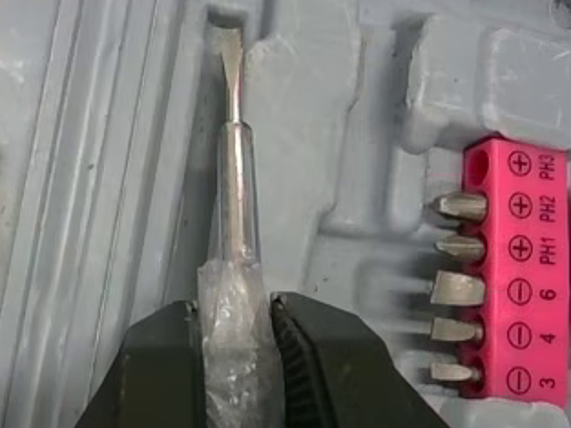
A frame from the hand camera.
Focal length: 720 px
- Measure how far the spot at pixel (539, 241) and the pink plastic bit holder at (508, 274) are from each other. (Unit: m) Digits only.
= 0.009
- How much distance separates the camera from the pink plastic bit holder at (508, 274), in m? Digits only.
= 0.131
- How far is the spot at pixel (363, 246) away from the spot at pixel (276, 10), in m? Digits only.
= 0.046
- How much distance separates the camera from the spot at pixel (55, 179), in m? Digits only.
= 0.113
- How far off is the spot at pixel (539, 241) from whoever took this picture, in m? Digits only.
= 0.135
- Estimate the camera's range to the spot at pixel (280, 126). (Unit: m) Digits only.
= 0.127
